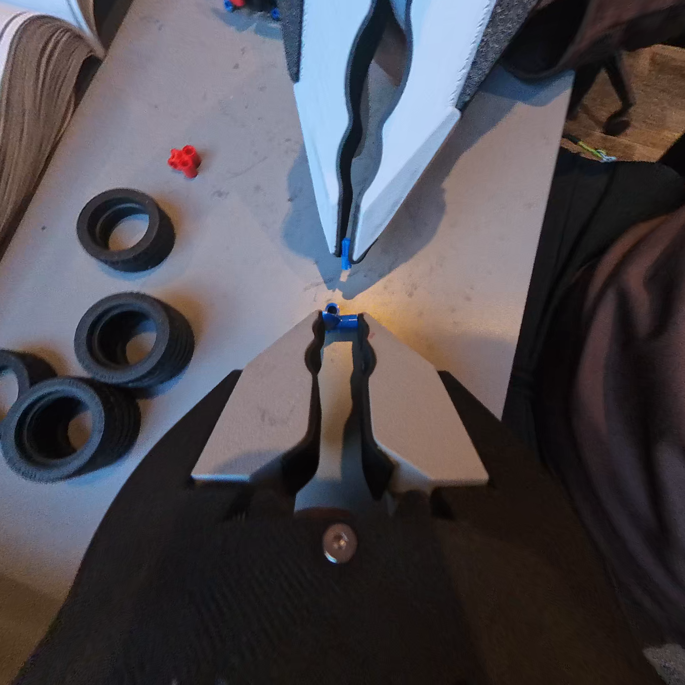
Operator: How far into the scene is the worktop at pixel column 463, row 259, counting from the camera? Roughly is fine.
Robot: 6 inches.
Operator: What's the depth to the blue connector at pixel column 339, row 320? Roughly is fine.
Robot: 6 inches.
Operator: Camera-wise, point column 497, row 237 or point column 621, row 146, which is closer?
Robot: Point column 497, row 237.
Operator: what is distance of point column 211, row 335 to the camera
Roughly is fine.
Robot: 6 inches.
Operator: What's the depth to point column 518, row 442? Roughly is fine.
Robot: 3 inches.
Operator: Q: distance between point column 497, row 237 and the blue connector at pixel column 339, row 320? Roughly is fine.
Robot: 4 inches.
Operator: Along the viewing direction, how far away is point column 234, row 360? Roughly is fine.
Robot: 6 inches.
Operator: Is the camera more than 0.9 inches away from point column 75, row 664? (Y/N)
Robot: Y.
